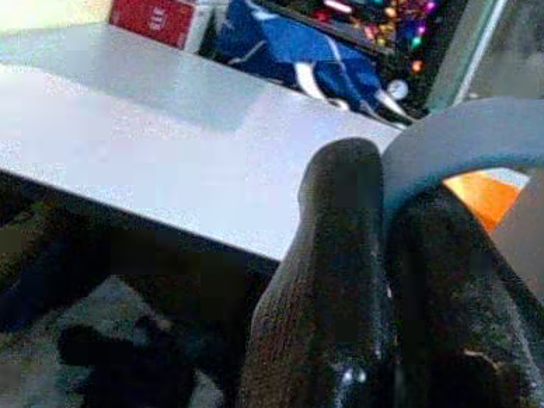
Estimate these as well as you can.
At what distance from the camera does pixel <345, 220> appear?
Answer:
~2.7 in.
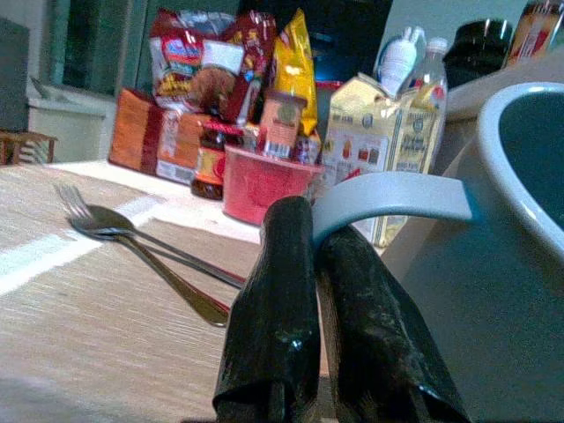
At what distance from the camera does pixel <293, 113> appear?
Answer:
~17.1 in.
